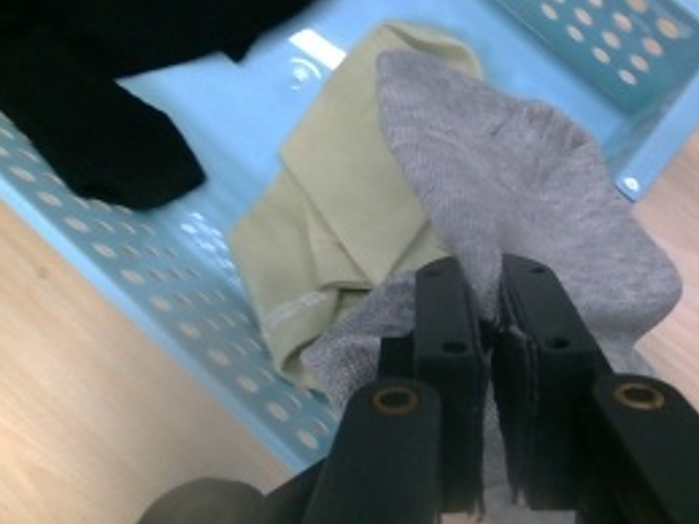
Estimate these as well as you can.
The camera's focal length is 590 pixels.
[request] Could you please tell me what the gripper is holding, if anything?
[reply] The gripper is holding a grey sock.
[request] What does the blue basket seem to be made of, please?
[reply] Plastic
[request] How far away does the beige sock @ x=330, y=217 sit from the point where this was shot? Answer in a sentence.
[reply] It's about 0.275 m away.
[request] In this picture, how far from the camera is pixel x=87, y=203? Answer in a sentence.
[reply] That's 0.265 m.
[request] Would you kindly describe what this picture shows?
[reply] A black gripper holds a grey sock over a light blue basket with a yellowish-green fabric item and a black one, on a light wood-look surface.
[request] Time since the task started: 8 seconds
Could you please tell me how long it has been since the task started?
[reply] It has been 8 seconds since the task started.
